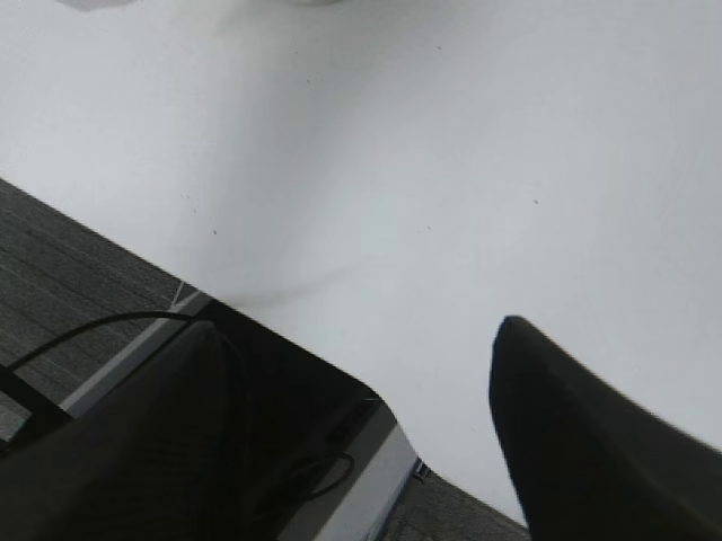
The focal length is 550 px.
What is the depth value of the spot at pixel (117, 423)? Write numbers in words. Eight centimetres
what is distance of the spot at pixel (626, 238) to the camera
Write numbers in words. Twenty-eight centimetres
For this image, determine the depth of the spot at pixel (15, 326). Write numbers in words. One hundred thirty-five centimetres
Is the spot at pixel (340, 268) farther from the camera than the spot at pixel (213, 348), or is it the other way around? The spot at pixel (340, 268)
How far back from the lens is the spot at pixel (248, 194)? Write numbers in words. Thirty-three centimetres
Compute the depth of the spot at pixel (441, 455) in camera coordinates. Write numbers in words. Thirty-one centimetres
